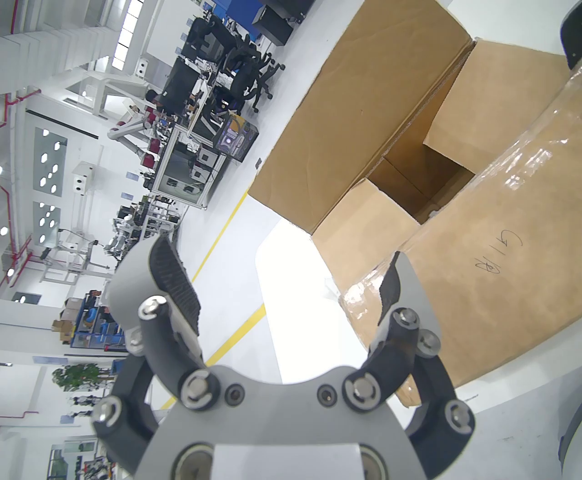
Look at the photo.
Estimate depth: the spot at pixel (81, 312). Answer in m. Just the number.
5.02
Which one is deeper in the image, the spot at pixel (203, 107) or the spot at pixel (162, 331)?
spot at pixel (203, 107)
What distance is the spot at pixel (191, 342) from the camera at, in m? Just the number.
0.08
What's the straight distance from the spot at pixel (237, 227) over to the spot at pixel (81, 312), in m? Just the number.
5.39
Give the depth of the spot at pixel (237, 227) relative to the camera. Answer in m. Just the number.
2.54
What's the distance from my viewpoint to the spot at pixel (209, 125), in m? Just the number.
2.85
